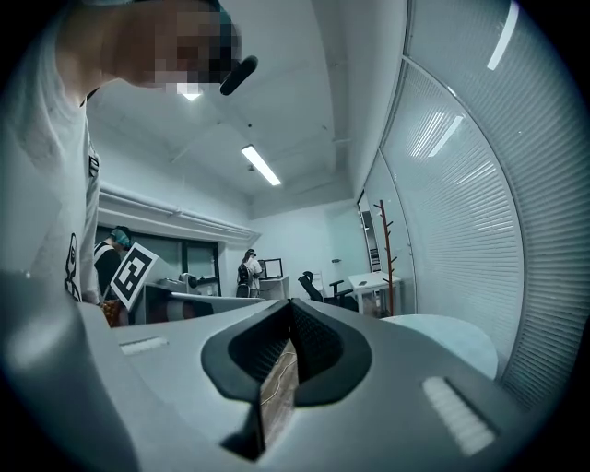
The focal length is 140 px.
Operator: Pixel x=291, y=206 is how far from the camera (m)? Answer in JSON.
Robot: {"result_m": 3.83}
Operator: Straight-line distance, pixel x=276, y=145 to pixel x=296, y=182 (m)? Answer in JSON.
Robot: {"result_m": 1.50}
Operator: From the viewpoint of this shot, is pixel x=276, y=152 under 4 meters away? Answer in JSON.
Robot: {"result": true}
